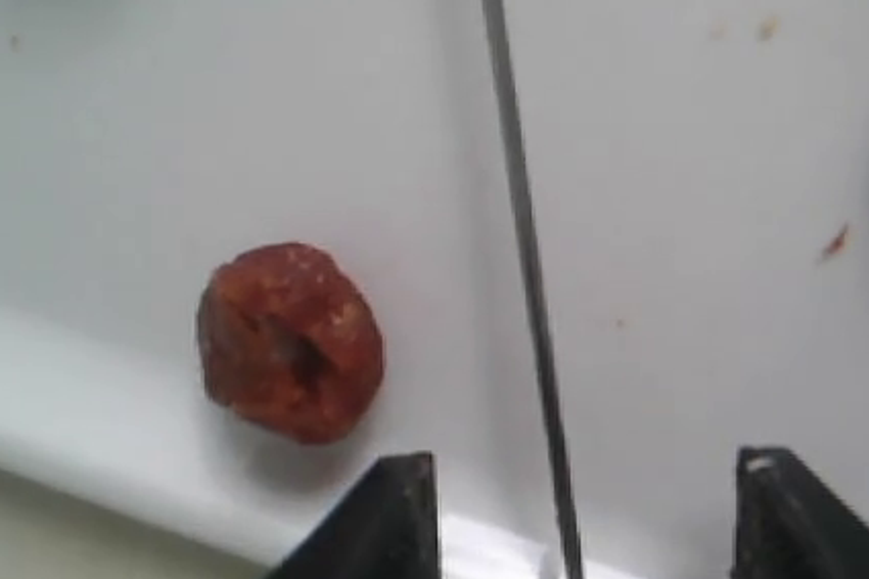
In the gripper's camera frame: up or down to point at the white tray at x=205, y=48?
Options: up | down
up

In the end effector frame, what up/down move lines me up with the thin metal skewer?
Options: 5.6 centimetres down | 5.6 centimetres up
5.6 centimetres up

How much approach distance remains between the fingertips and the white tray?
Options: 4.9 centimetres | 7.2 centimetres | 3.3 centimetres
3.3 centimetres

